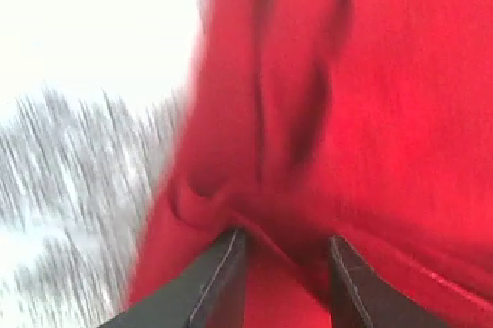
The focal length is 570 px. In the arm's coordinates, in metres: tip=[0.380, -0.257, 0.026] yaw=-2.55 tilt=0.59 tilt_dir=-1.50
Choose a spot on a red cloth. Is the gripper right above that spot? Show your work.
Red cloth: at (480, 68)
Where the gripper would land: (274, 237)
Gap right in the picture: about 0.057 m
Gap up in the picture: about 0.044 m
Picture right, in the arm's axes = (cos(yaw), sin(yaw)) = (cos(-2.55), sin(-2.55)) = (-0.830, -0.558)
Picture up, in the arm's axes = (-sin(yaw), cos(yaw)) = (0.558, -0.830)
Move = gap right * picture right + gap up * picture up = 0.057 * (-0.830, -0.558) + 0.044 * (0.558, -0.830) = (-0.023, -0.068) m
Goal = tip + move = (0.380, -0.257) + (-0.023, -0.068) = (0.357, -0.325) m
Distance to move = sqrt((-0.023)^2 + (-0.068)^2) = 0.072 m
Lined up (within 0.02 m)? 0.072 >= 0.02, so no
